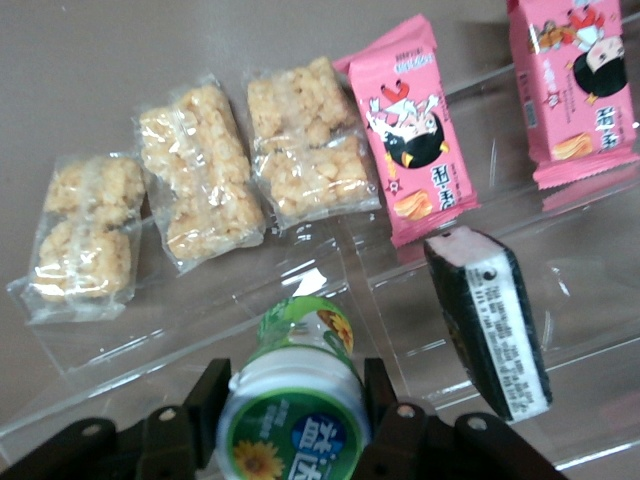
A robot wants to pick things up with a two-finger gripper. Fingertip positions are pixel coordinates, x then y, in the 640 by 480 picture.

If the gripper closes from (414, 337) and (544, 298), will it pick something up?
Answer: Yes

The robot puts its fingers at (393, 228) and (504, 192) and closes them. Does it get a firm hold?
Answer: No

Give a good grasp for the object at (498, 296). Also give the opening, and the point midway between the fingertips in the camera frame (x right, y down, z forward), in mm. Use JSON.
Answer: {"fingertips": [[425, 329], [530, 296]], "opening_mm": 52, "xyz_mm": [73, 35, 184]}

